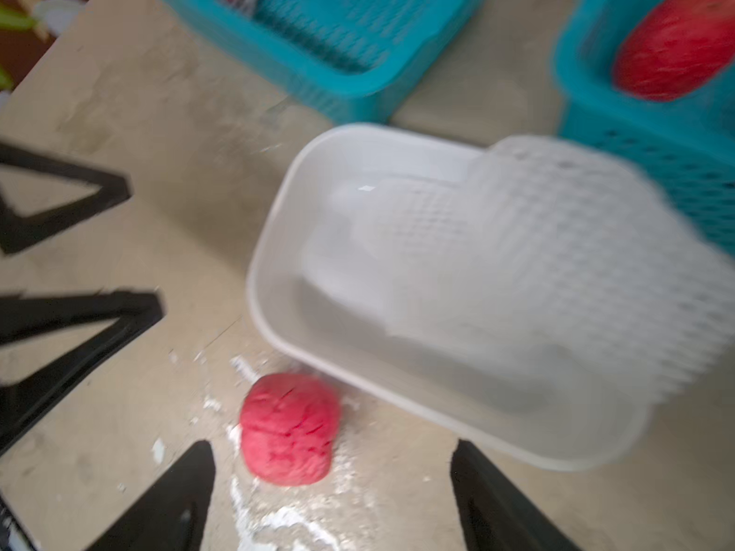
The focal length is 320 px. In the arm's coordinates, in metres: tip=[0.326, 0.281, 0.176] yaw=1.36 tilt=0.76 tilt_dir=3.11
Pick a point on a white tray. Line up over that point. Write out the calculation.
White tray: pixel (568, 427)
Going straight down, the gripper lands at: (365, 408)
Offset right in the picture ≈ 0.125 m
Offset up in the picture ≈ -0.004 m
Picture right, in the arm's axes = (cos(yaw), sin(yaw)) = (cos(1.36), sin(1.36)) = (0.209, 0.978)
Picture up, in the arm's axes = (-sin(yaw), cos(yaw)) = (-0.978, 0.209)
Move = offset right * picture right + offset up * picture up = 0.125 * (0.209, 0.978) + (-0.004) * (-0.978, 0.209) = (0.030, 0.121) m
Target = tip + move = (0.326, 0.281) + (0.030, 0.121) = (0.356, 0.402) m
Length of the move = sqrt(0.030^2 + 0.121^2) = 0.125 m
Already lined up (within 0.02 m)? 0.125 >= 0.02, so no
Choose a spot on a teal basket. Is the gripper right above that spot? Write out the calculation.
Teal basket: pixel (346, 53)
Going straight down, the gripper lands at: (365, 408)
Offset right in the picture ≈ -0.012 m
Offset up in the picture ≈ 0.323 m
Picture right, in the arm's axes = (cos(yaw), sin(yaw)) = (cos(1.36), sin(1.36)) = (0.209, 0.978)
Picture up, in the arm's axes = (-sin(yaw), cos(yaw)) = (-0.978, 0.209)
Move = offset right * picture right + offset up * picture up = -0.012 * (0.209, 0.978) + 0.323 * (-0.978, 0.209) = (-0.318, 0.056) m
Target = tip + move = (0.326, 0.281) + (-0.318, 0.056) = (0.008, 0.337) m
Length of the move = sqrt((-0.318)^2 + 0.056^2) = 0.323 m
Lined up (within 0.02 m)? 0.323 >= 0.02, so no
